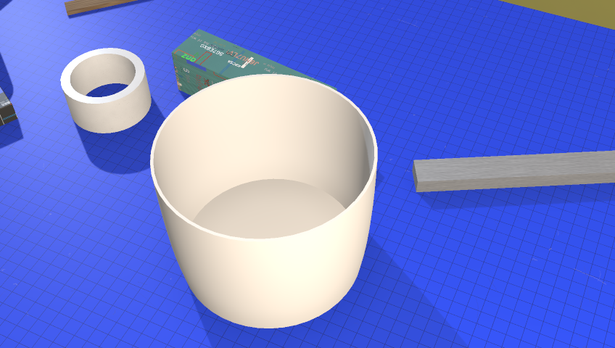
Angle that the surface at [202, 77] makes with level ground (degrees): 90
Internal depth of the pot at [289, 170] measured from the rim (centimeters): 15
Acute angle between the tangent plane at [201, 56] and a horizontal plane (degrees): 0
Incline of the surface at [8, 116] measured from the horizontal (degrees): 90
